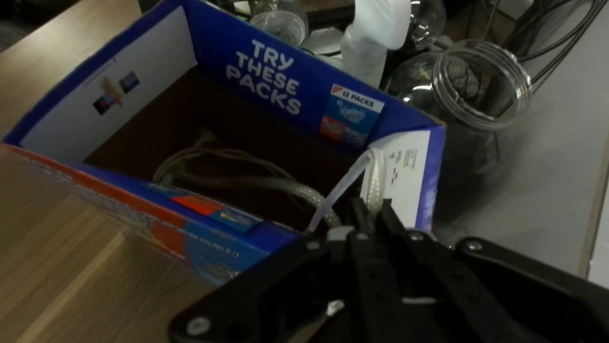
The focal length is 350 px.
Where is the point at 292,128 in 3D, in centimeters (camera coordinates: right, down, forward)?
(-1.4, -4.6, 35.6)

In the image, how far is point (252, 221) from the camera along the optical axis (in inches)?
9.63

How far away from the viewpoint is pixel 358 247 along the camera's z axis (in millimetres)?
120

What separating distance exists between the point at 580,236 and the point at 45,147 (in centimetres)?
41.1

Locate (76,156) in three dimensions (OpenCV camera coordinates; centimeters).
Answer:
(-17.7, -1.3, 26.9)

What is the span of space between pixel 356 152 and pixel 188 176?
0.224m

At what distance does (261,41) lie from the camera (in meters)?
0.280

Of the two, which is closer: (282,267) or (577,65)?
(282,267)

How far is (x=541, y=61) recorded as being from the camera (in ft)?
1.846

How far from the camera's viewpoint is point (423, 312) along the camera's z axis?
3.63 inches

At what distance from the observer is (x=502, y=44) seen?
70.6 centimetres

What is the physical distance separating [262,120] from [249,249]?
192 millimetres

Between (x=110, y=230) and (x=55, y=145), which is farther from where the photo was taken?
(x=110, y=230)

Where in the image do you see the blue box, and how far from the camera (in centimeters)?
[311, 95], 30.6 centimeters

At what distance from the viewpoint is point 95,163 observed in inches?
11.73

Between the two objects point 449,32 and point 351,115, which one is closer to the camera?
point 351,115

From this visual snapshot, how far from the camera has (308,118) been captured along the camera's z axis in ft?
1.086

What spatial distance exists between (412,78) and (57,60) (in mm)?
490

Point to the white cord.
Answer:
(304, 192)
